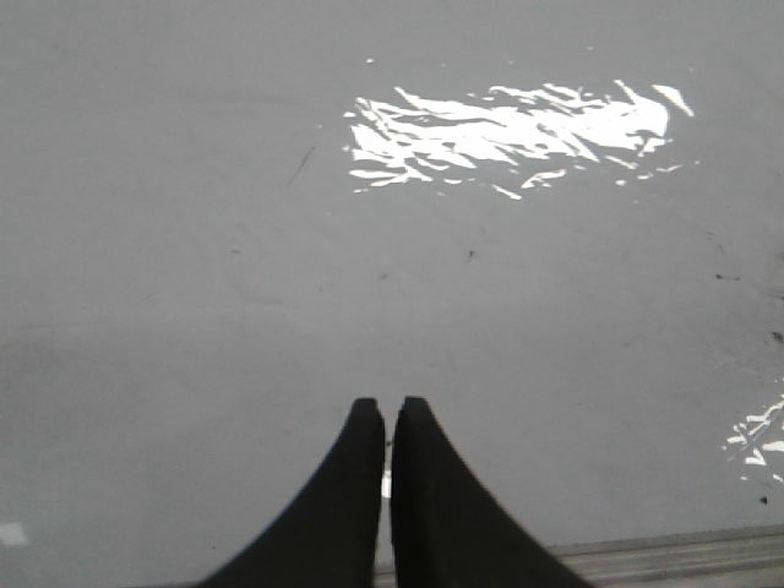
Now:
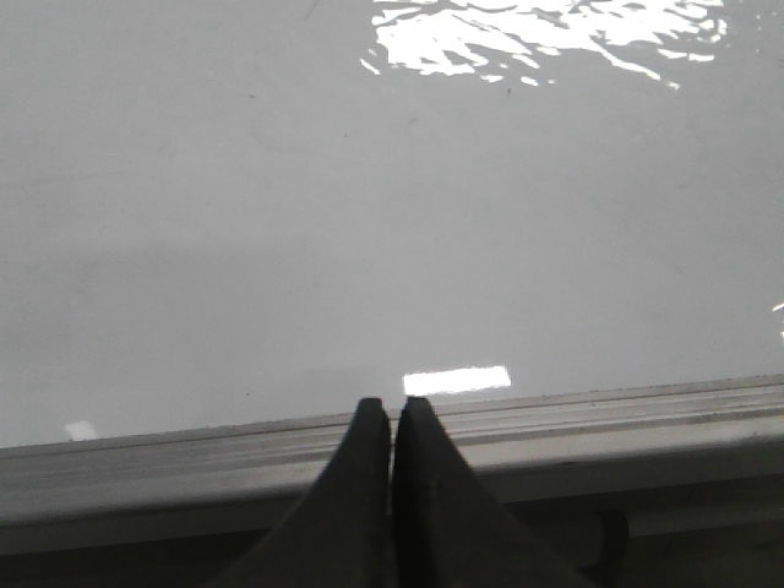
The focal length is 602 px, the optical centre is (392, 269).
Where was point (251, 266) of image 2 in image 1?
[223, 415]
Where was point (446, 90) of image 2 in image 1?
[415, 250]
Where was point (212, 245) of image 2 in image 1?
[186, 393]
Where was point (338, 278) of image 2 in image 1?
[308, 428]
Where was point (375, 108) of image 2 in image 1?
[349, 265]
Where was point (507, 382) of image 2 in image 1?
hidden
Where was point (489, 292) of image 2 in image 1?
hidden
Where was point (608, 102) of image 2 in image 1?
[559, 266]
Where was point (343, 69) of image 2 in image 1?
[321, 228]
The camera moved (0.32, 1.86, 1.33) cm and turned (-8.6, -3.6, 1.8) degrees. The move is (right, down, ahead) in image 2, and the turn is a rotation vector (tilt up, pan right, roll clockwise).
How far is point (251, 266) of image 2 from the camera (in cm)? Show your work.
Same point in image 1: (223, 415)
Lens distortion: small
With the camera's turn undone = (223, 415) rotated by (8.6, 3.6, -1.8) degrees = (270, 325)
Shift in y = 325 - 266 = 59 px
Pixels from centre = 325 - 269 = 56 px
Depth = (focal length * move down - pixels from centre * move ahead) / shift = (602 * 1.86 - 56 * 1.33) / 59 = (1119.72 - 74.48) / 59 = 1045.24 / 59 = 17.7 cm
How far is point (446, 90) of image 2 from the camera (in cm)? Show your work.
Same point in image 1: (415, 250)
Lens distortion: small
With the camera's turn undone = (415, 250) rotated by (8.6, 3.6, -1.8) degrees = (452, 157)
Shift in y = 157 - 90 = 67 px
Pixels from centre = 157 - 269 = -112 px
Depth = (focal length * move down - pixels from centre * move ahead) / shift = (602 * 1.86 - (-112) * 1.33) / 67 = (1119.72 - (-148.96)) / 67 = 1268.68 / 67 = 18.9 cm
